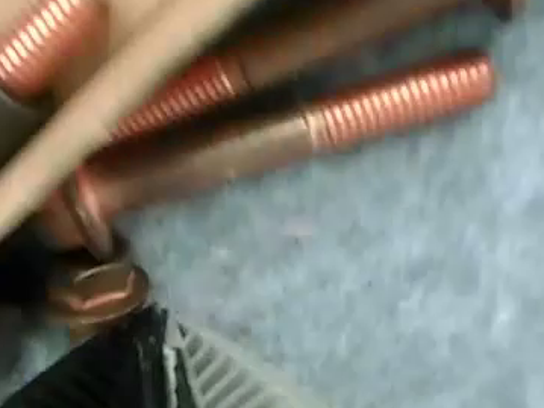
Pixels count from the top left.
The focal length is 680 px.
The camera is separated from the surface at column 488, row 361 by 5.6 inches.
The camera sees the surface at column 397, row 258 at a depth of 5.2 inches.
The surface at column 20, row 355 lies at roughly 5.3 inches from the camera.
